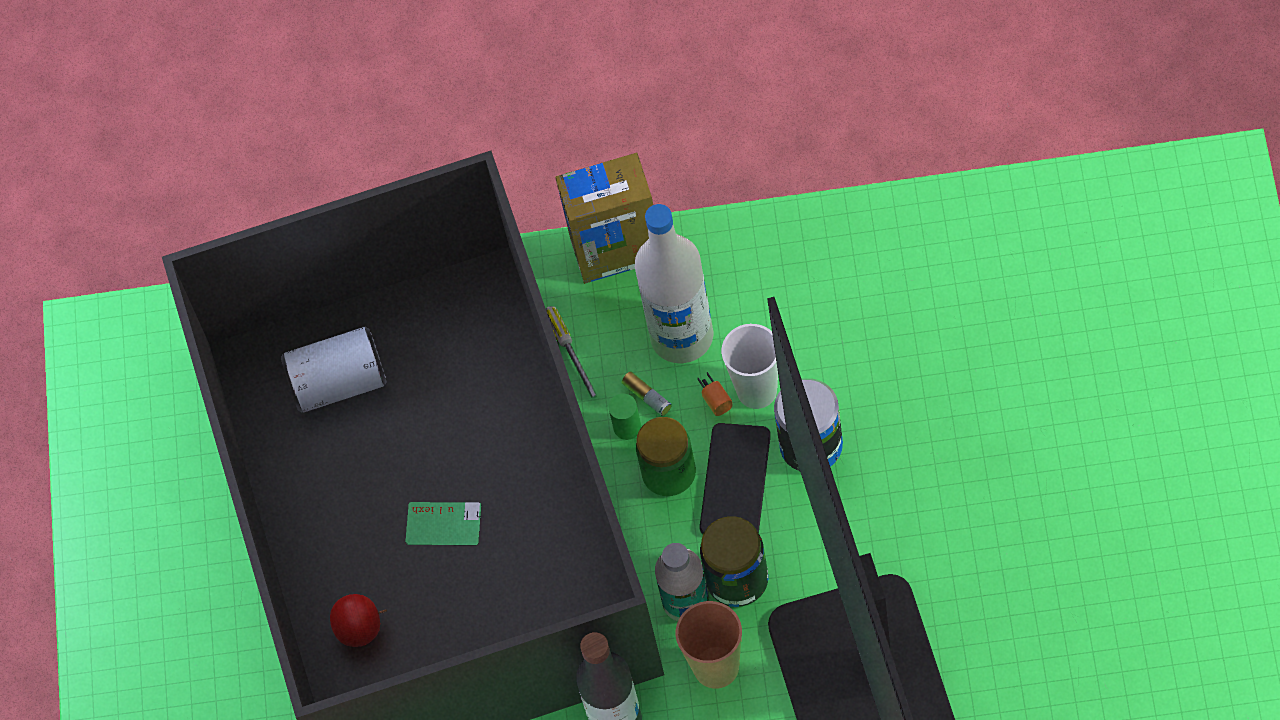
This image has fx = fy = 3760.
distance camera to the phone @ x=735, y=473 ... 4.38 meters
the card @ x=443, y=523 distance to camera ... 4.40 meters
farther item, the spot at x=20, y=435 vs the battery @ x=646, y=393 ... The spot at x=20, y=435
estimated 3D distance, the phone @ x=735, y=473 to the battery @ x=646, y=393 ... 0.15 meters
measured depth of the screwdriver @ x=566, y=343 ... 4.47 meters
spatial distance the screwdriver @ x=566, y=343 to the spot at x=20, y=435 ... 1.11 meters
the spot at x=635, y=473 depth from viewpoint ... 4.40 meters
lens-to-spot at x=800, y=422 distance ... 4.00 meters
